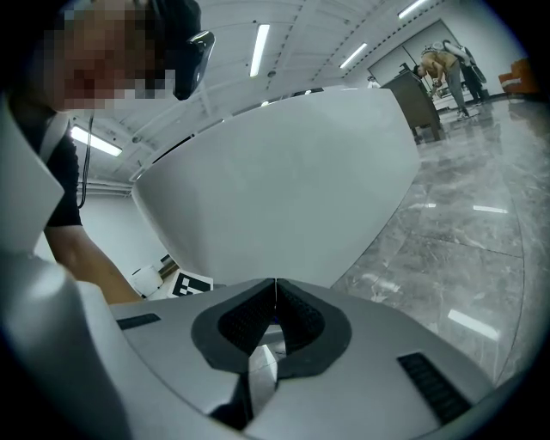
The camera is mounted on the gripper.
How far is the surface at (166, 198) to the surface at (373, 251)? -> Approximately 646 millimetres
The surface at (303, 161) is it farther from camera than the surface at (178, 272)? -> Yes
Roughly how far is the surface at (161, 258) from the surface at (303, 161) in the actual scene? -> Approximately 4621 millimetres
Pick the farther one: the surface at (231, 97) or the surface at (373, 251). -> The surface at (231, 97)
